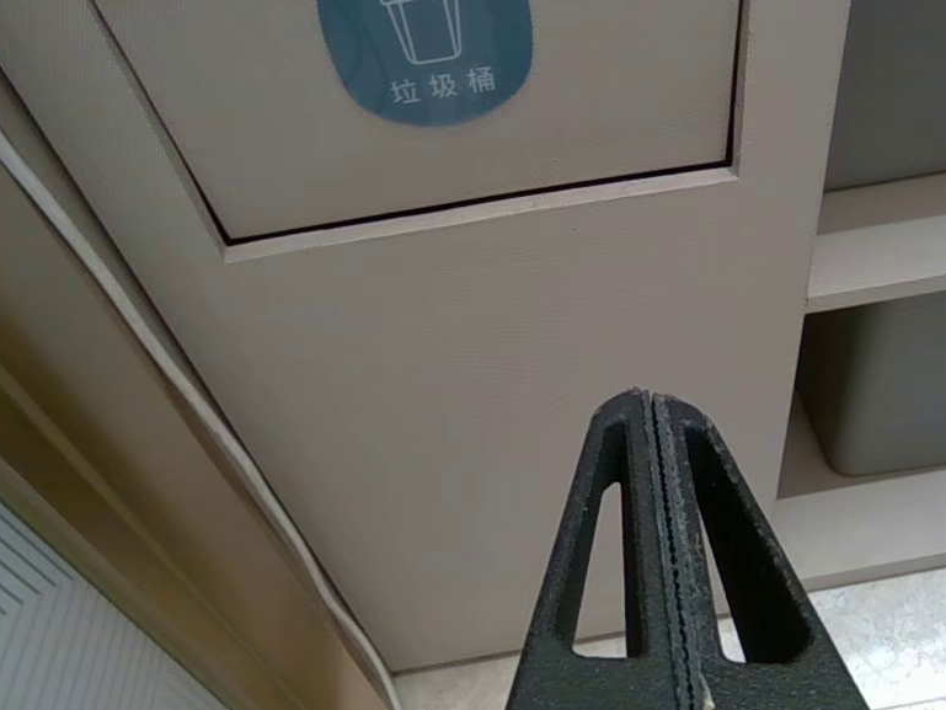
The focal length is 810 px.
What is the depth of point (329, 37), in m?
0.40
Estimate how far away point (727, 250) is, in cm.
51.5
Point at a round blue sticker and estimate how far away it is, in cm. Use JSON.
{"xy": [428, 57], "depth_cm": 41.1}
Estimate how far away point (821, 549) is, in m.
0.89
